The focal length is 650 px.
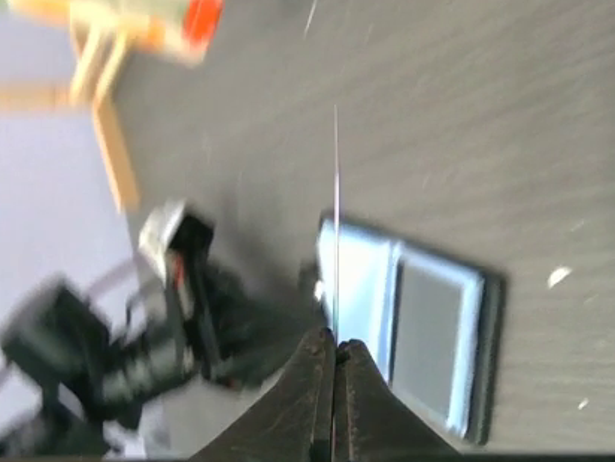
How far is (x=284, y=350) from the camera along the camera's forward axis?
447mm

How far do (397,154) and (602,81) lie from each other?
5.23 inches

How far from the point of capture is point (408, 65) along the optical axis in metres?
0.363

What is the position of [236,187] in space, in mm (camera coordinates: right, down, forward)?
(-58, -35, 547)

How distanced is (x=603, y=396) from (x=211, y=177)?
1.283 feet

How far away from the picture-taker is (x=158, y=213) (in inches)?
21.21

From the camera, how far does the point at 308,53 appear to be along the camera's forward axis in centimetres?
43.8

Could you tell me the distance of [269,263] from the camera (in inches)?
20.54

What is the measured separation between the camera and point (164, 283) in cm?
47.5

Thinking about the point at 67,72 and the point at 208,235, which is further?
the point at 67,72

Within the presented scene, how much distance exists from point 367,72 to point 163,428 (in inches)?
22.22

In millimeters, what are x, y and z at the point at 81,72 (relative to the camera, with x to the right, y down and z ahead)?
(-252, -176, 752)

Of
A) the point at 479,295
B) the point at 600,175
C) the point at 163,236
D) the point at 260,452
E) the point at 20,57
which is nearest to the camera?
the point at 260,452

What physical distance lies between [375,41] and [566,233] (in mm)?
164

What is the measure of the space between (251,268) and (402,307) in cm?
19.4

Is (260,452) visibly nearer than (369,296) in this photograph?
Yes

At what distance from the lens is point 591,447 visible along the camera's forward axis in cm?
29.4

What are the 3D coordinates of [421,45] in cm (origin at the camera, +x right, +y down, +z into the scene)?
(6.2, -9.9, 35.2)

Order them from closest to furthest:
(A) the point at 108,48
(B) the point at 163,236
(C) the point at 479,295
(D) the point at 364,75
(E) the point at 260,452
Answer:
(E) the point at 260,452, (C) the point at 479,295, (D) the point at 364,75, (B) the point at 163,236, (A) the point at 108,48

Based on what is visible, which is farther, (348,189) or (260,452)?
(348,189)

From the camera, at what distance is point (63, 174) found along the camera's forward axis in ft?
2.643

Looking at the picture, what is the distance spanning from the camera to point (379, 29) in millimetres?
377

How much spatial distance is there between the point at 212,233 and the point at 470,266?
0.873 feet
